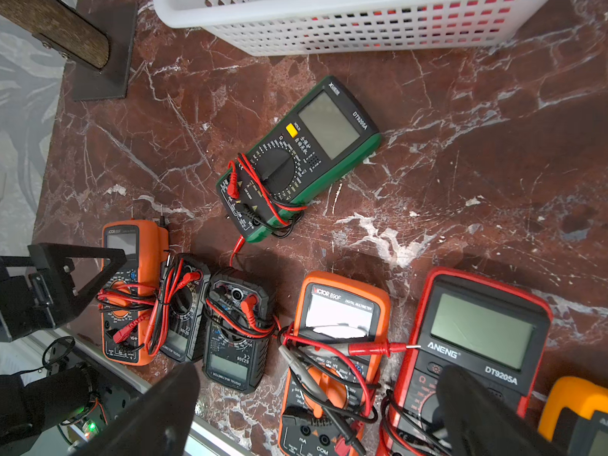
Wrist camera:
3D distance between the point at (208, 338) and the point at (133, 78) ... 16 in
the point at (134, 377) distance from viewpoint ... 15 in
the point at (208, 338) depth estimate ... 11 in
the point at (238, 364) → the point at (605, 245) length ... 13 in
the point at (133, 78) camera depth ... 17 in
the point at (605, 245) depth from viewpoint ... 7 in
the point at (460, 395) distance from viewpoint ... 3 in
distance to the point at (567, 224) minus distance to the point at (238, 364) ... -3 in
